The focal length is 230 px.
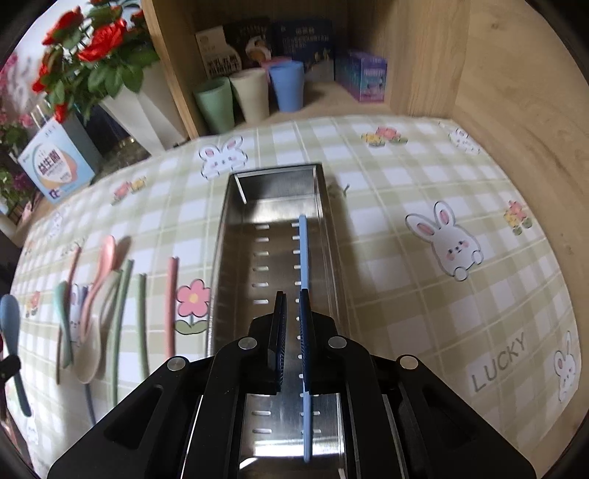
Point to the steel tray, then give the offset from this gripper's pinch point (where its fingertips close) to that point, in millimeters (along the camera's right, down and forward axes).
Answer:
(235,228), offset (-54, -52, 86)

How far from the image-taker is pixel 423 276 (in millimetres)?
188

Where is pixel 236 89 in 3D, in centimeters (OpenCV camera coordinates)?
(-10.0, -28.9, 34.3)

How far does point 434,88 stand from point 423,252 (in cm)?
36.9

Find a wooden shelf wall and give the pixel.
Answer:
(496, 92)

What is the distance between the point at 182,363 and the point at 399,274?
189 mm

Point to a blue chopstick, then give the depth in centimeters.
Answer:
(303, 265), 20.2 centimeters

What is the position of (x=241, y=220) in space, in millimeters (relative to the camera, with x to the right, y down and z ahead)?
(-52, -26, 234)

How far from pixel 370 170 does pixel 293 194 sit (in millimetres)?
109

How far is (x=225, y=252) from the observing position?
0.598ft

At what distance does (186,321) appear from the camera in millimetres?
188

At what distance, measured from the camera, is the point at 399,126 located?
33.2 centimetres

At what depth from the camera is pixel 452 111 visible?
34.2 centimetres

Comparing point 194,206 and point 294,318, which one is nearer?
point 294,318

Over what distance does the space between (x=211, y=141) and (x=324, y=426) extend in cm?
41.4

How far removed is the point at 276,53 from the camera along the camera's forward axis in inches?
16.99

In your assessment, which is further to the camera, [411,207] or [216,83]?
[216,83]

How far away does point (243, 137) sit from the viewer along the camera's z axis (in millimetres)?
341

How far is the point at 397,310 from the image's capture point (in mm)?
175

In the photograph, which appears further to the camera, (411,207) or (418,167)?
(418,167)
